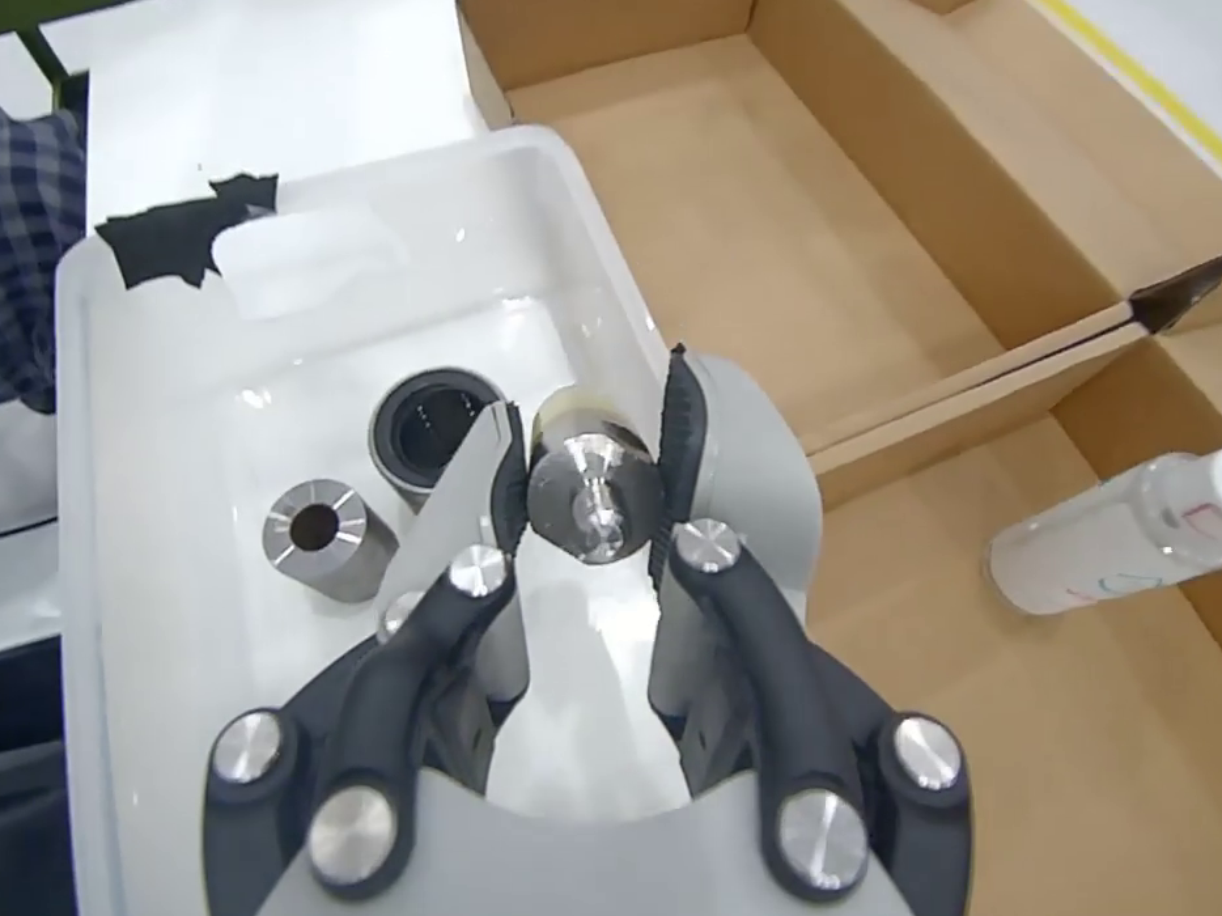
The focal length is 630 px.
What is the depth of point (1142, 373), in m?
0.267
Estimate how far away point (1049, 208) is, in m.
0.295
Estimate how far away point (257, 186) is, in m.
0.233
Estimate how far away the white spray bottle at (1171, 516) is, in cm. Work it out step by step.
Physical span ≈ 4.1 cm
Edge pixels: (1151, 460), (1193, 577)
Span in the image = √((1193 − 1151)² + (577 − 460)²) = 124 px
Distance = focal length × physical span / span in the image = 630 × 4.1 / 124 = 20.8 cm
